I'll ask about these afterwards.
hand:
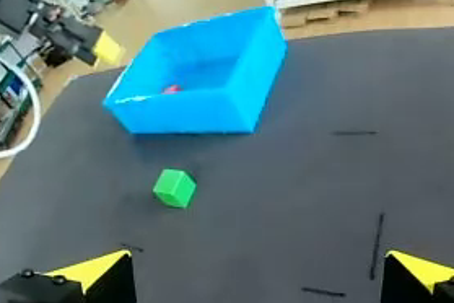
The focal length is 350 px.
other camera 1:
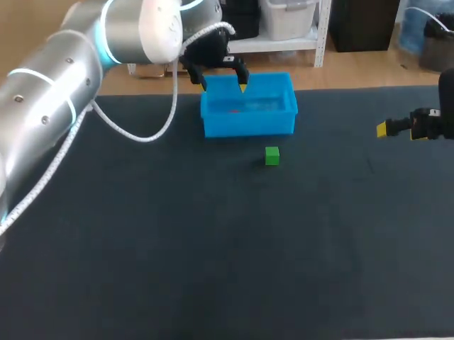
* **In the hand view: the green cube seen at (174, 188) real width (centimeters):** 4.6
